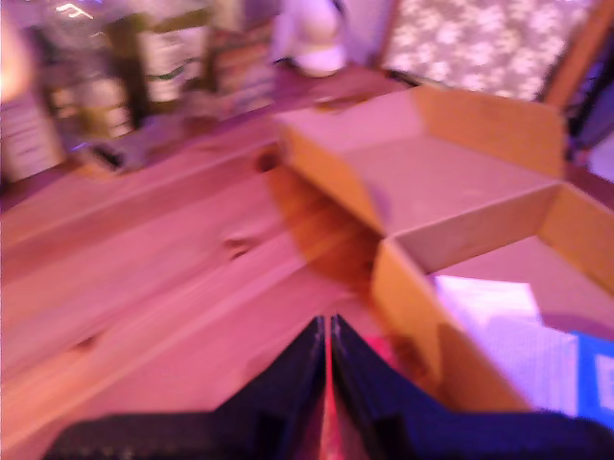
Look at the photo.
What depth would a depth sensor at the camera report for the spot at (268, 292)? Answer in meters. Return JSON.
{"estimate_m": 0.371}
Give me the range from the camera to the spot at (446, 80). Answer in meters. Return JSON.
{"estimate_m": 0.647}
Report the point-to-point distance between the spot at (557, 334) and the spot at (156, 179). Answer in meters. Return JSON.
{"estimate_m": 0.417}
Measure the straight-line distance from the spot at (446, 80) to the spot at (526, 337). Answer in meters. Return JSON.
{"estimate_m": 0.433}
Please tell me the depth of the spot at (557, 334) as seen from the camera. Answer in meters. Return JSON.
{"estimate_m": 0.350}
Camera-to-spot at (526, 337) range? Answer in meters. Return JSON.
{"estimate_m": 0.346}
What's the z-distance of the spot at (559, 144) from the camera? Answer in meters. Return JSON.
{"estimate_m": 0.390}
